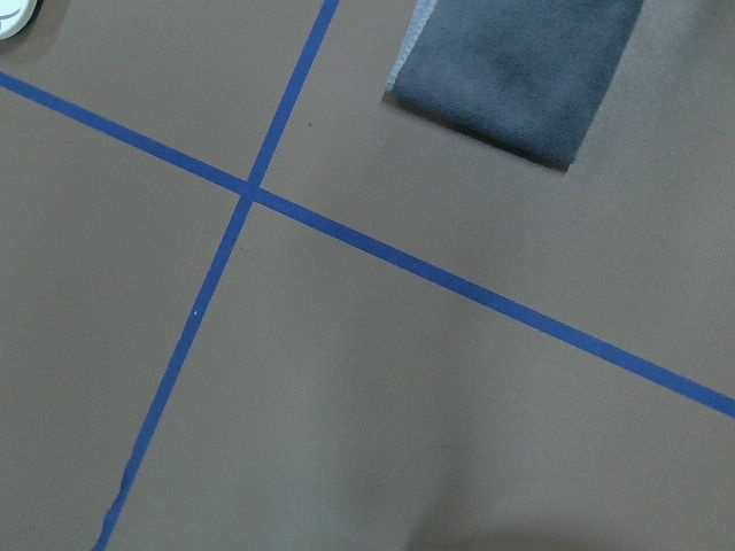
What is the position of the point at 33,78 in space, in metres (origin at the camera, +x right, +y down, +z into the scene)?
(-0.247, -0.144, 0.389)

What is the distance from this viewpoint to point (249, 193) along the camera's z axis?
1.185 feet

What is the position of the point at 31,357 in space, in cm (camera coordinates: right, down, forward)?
(-25.0, 6.2, 39.3)

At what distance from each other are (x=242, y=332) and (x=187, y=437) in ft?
0.28

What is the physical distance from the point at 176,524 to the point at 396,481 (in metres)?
0.16

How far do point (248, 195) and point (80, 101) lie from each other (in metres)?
0.15

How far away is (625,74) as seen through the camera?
0.32 meters

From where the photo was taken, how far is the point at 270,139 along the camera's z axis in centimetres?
35.8

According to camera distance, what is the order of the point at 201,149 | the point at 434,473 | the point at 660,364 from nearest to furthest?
the point at 660,364 < the point at 434,473 < the point at 201,149

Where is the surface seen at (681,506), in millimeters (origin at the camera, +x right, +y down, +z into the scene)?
(187, 140, 316)

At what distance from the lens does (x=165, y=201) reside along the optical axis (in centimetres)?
37.2

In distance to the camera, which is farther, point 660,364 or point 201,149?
point 201,149

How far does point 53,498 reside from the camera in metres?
0.39

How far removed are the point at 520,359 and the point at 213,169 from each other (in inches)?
9.47

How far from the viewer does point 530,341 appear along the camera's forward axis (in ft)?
1.08

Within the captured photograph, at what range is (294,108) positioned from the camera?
0.35 meters

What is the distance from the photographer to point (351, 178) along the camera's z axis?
13.72 inches

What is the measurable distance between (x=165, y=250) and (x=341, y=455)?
7.31 inches

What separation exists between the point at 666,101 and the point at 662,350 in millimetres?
148

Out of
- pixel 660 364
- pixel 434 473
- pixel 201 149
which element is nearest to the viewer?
pixel 660 364

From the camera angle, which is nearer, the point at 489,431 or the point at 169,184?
the point at 489,431

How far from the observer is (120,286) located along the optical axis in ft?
1.24

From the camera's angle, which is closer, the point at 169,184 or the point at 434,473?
the point at 434,473
